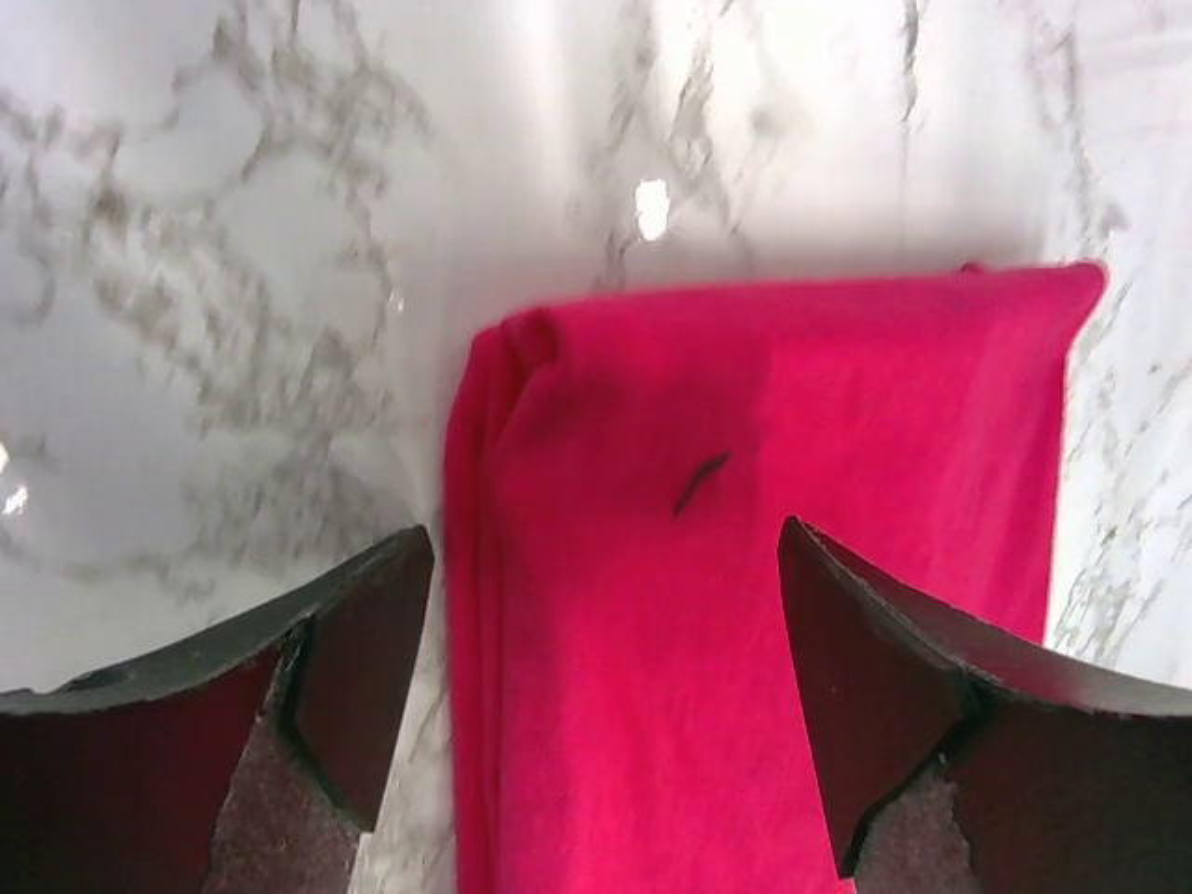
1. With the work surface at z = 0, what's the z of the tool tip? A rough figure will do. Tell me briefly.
The drop is 1 inch.
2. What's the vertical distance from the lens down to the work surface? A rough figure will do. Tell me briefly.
The camera is at 5 inches.
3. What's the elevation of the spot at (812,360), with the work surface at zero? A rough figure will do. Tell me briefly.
It's 1 inch up.
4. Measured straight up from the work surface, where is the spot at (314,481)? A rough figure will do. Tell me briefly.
It's 0 inches up.
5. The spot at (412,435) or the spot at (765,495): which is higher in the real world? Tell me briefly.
The spot at (765,495) is higher.
